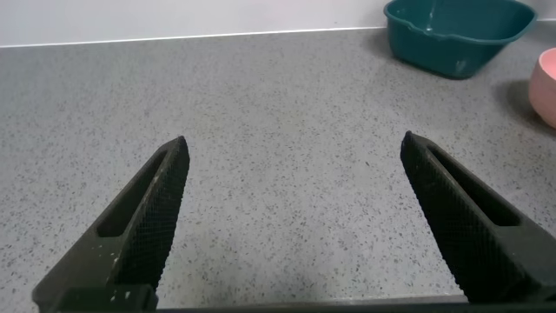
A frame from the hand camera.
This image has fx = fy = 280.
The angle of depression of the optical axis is 46°.
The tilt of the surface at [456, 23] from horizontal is 71°.
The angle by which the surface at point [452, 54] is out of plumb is 21°.
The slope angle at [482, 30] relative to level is 68°.
